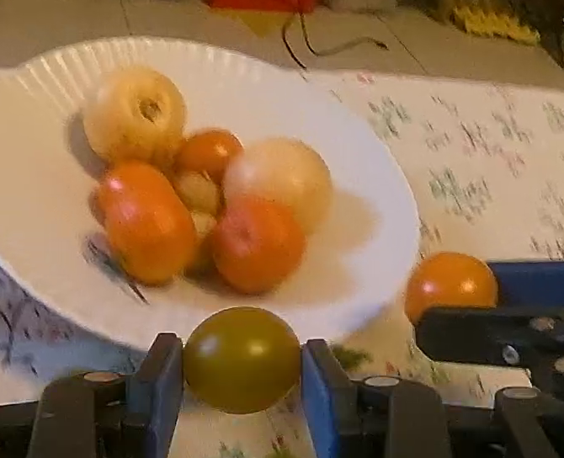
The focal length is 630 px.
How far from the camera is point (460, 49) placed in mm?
1361

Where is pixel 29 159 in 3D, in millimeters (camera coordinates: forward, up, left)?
(264, 31, 112)

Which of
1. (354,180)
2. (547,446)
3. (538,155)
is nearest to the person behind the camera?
(547,446)

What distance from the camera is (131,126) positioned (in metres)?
0.274

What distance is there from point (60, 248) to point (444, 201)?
0.232 meters

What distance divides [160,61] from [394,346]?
0.644 feet

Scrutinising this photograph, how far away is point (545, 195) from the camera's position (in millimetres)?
413

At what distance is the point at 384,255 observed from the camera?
27.5 cm

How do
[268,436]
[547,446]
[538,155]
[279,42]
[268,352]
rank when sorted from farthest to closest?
[279,42]
[538,155]
[268,436]
[268,352]
[547,446]

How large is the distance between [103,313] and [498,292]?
0.451 feet

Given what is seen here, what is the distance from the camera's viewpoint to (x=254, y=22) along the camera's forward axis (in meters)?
1.160

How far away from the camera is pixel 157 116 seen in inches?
11.17

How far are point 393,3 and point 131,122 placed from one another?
121.6 centimetres

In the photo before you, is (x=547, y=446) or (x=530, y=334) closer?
(x=547, y=446)

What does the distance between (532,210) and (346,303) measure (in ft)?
0.677

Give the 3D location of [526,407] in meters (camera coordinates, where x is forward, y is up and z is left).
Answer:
(0.095, -0.029, -0.040)

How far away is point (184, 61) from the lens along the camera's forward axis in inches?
13.44

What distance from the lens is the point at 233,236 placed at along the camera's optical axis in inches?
9.69

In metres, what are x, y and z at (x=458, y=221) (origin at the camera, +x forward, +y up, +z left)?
(0.361, 0.004, -0.104)

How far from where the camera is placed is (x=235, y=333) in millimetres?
151

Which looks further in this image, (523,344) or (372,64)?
(372,64)

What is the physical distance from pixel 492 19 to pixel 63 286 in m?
1.509
